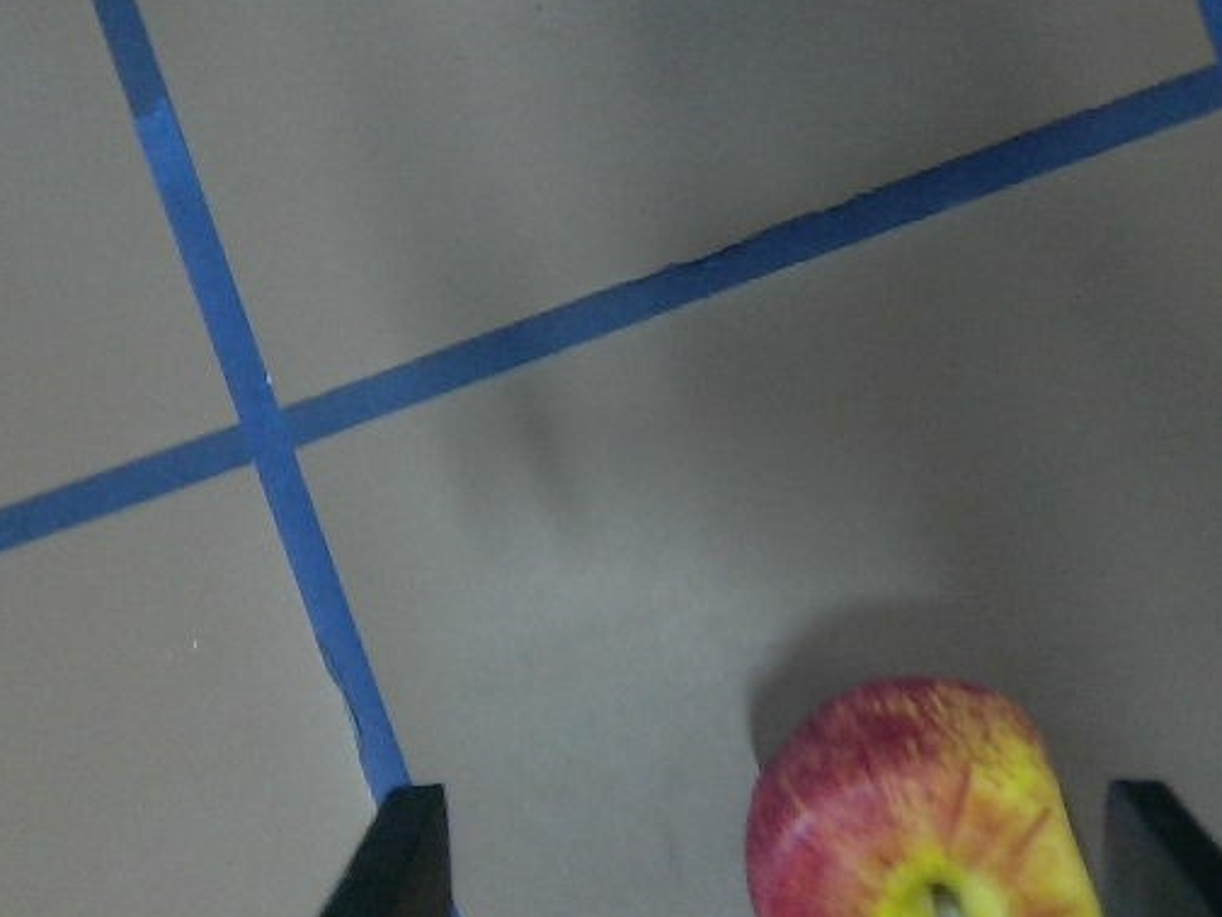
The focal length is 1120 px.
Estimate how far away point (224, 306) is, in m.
0.263
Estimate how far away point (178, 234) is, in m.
0.263
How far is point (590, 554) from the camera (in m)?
0.262
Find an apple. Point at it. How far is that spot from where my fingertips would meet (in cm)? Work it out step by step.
Where the fingertips would meet: pixel (781, 802), depth ≈ 16.0 cm
Apple: pixel (912, 845), depth ≈ 19.6 cm
Ahead = object depth - fingertip depth = 19.6 - 16.0 = 3.6 cm
Right of the fingertips ≈ 2.6 cm
Down from the fingertips ≈ 2.0 cm
Total distance = sqrt(ahead^2 + right^2 + down^2) = sqrt(3.6^2 + 2.6^2 + 2.0^2) = 4.9 cm
